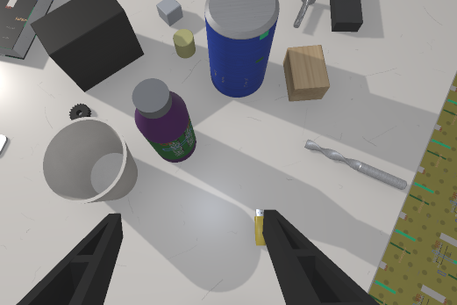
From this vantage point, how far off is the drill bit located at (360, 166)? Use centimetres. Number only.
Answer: 31.7
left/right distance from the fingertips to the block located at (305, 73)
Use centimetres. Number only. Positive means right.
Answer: +12.7
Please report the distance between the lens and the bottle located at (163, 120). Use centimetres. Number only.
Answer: 25.0
